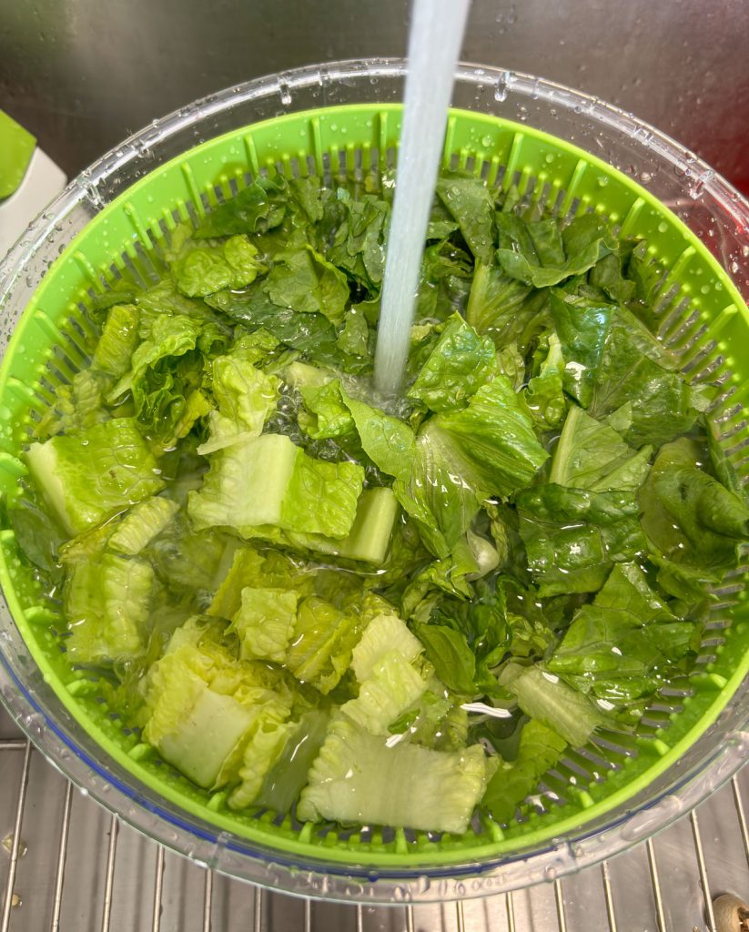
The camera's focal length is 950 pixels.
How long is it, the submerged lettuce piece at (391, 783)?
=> Approximately 5.8 cm
